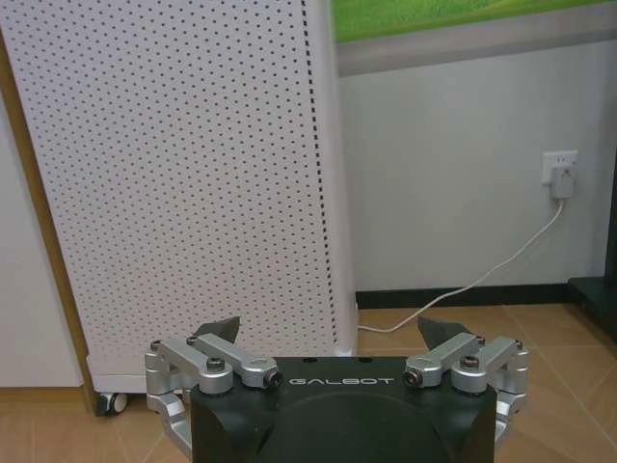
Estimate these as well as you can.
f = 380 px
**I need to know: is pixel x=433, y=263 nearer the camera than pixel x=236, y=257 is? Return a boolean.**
False

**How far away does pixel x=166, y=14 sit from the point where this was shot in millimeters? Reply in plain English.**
Depth: 572 millimetres.

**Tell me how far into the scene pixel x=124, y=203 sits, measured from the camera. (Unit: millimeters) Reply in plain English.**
I'd say 667 millimetres.

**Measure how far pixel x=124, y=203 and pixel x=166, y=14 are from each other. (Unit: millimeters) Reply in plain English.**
Straight line: 313 millimetres.

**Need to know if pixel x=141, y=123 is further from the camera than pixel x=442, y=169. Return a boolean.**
False

